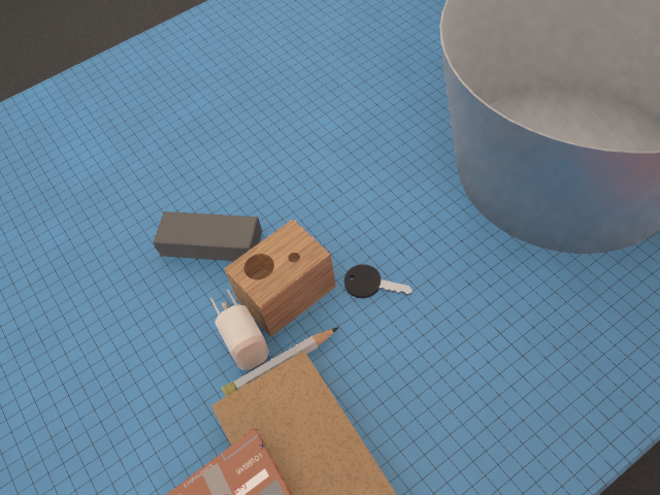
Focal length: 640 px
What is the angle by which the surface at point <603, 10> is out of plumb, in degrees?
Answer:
9
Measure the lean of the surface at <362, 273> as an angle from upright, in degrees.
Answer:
90
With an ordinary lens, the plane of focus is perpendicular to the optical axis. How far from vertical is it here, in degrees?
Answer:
56
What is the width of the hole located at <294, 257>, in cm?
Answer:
0.8
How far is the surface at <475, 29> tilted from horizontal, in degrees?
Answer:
81
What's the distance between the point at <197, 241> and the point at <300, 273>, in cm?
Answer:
9.7
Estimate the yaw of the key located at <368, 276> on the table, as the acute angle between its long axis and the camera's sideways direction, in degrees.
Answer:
1
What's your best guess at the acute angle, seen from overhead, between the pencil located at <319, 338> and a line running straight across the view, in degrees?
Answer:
31
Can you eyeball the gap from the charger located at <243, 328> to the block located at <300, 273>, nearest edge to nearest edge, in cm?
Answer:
0.4
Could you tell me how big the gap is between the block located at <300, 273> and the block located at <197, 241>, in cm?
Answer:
1.7
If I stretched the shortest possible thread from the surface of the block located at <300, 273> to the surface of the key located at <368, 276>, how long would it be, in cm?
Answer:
0.6
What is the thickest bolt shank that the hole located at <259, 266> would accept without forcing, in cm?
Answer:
2.1
